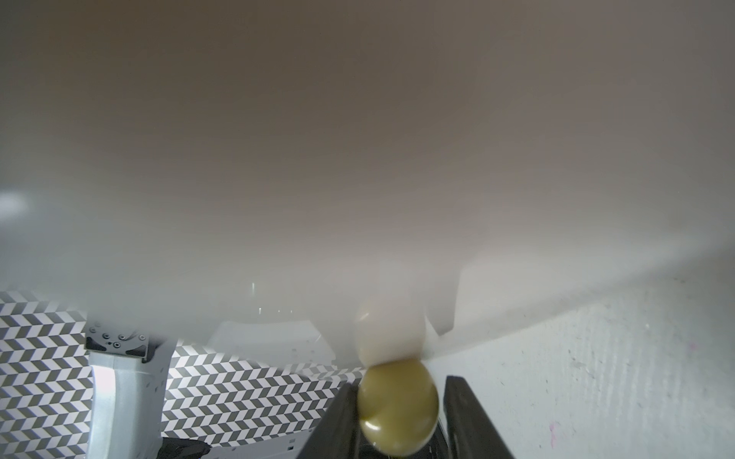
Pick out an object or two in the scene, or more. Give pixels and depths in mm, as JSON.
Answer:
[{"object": "olive knob", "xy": [397, 406], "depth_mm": 74}]

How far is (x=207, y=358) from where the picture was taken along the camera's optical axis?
61.5 centimetres

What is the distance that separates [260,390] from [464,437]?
0.743 meters

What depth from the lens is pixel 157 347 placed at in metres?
0.306

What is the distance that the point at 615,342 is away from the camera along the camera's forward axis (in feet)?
0.363

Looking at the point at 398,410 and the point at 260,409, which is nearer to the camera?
the point at 398,410

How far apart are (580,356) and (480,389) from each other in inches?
4.40

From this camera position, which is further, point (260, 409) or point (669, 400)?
point (260, 409)

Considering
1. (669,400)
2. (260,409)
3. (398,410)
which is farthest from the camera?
(260,409)

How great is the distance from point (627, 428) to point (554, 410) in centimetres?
3.9

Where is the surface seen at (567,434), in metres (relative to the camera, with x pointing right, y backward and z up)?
(0.103, -0.137, -0.100)

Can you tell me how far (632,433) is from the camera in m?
0.106

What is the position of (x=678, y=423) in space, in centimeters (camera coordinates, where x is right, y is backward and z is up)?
(10.9, -9.2, -6.3)

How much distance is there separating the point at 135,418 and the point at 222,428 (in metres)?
0.425

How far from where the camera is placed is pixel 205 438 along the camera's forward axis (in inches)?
24.47

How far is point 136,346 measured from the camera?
0.287 meters

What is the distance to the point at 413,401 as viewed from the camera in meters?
0.075

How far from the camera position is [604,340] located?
0.377 feet
